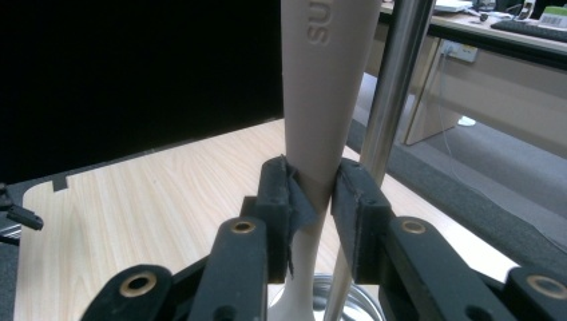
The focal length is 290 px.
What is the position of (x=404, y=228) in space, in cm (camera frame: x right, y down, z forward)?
(3.0, 1.7, 7.1)

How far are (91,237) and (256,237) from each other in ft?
1.509

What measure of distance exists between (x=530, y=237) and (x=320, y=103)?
1860 mm

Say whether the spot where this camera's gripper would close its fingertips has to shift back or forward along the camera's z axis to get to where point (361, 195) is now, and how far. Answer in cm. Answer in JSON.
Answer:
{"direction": "back", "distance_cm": 3.5}

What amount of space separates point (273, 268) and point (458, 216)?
173.5 centimetres

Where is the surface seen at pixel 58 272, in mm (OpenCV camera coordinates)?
(-296, 147, 379)

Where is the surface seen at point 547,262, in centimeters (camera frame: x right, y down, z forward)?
(120.7, 46.8, 131.9)

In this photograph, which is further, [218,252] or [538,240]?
[538,240]

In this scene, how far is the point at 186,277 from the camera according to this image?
0.211 feet

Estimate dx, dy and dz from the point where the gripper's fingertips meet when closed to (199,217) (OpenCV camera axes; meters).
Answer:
(-0.141, 0.084, 0.348)

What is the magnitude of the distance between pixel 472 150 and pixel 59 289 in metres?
2.317

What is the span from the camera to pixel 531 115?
1394 mm

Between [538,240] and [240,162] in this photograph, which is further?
[538,240]

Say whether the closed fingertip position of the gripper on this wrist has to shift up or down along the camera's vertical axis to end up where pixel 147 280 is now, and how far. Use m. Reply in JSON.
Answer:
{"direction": "down", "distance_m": 0.018}

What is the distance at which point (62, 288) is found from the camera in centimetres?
36.2

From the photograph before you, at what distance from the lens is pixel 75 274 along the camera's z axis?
0.377 m

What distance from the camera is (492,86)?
1.484 m

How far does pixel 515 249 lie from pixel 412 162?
706mm

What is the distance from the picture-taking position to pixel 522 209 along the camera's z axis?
1581 millimetres

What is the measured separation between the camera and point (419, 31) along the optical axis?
0.132 m

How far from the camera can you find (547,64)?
90.6 centimetres

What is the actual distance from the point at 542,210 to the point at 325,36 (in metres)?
2.091

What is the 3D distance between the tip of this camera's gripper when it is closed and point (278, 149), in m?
0.513

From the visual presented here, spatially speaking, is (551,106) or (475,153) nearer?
(551,106)

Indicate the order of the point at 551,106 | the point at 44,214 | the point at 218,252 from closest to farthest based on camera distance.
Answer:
1. the point at 218,252
2. the point at 44,214
3. the point at 551,106

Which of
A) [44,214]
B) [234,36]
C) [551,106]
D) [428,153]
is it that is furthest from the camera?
[428,153]

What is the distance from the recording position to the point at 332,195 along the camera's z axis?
10.8 centimetres
